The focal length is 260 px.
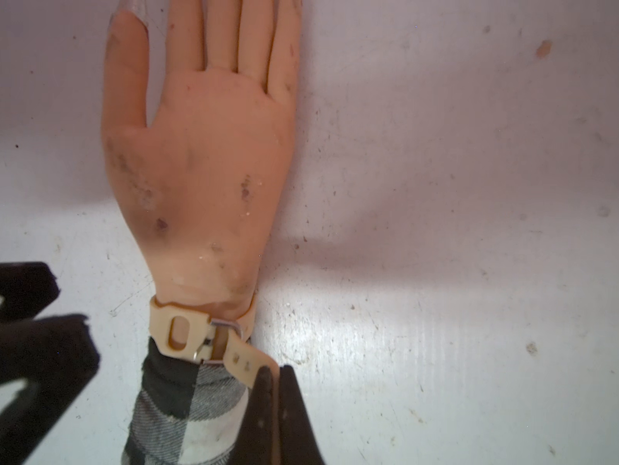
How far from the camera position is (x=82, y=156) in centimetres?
14.9

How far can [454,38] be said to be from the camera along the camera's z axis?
13.3cm

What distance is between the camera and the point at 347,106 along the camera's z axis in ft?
0.45

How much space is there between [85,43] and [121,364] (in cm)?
18.8

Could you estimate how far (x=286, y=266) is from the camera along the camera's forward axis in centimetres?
15.0

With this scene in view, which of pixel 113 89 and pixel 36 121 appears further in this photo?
pixel 36 121

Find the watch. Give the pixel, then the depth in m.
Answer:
(181, 334), 0.118 m

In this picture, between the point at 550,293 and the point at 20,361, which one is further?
the point at 550,293

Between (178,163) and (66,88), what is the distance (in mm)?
110

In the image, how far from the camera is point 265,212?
12.5 centimetres

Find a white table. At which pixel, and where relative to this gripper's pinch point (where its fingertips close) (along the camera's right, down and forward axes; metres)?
(486, 241), offset (0.099, -0.046, 0.048)

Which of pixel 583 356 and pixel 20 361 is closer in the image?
pixel 20 361

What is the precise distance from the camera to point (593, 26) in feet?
0.43

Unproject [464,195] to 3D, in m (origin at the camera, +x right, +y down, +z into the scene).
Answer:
(0.078, -0.018, 0.141)

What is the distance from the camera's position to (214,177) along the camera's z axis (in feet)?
0.37

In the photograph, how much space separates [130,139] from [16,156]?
12.1 centimetres

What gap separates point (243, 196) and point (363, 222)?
6.6 cm

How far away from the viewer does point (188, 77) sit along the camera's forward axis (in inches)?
4.47

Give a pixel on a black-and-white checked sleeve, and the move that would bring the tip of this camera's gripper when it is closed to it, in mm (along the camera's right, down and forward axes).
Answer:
[181,403], offset (-51, 23, 21)

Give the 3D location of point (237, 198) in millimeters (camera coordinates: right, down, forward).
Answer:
(-33, -15, 117)
